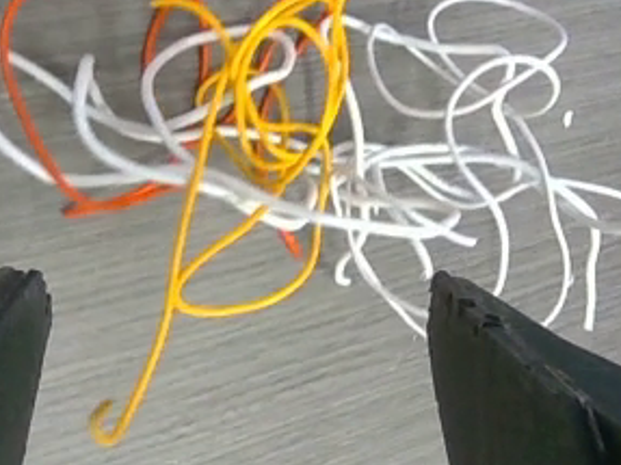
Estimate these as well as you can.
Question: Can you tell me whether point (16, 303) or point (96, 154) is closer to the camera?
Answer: point (16, 303)

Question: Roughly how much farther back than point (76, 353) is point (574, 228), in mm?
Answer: 81 mm

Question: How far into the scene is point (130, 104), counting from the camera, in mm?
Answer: 219 mm

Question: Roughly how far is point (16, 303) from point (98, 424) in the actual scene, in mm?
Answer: 124 mm

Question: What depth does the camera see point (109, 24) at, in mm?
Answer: 210 mm

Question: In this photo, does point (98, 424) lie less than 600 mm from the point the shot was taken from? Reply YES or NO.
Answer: YES

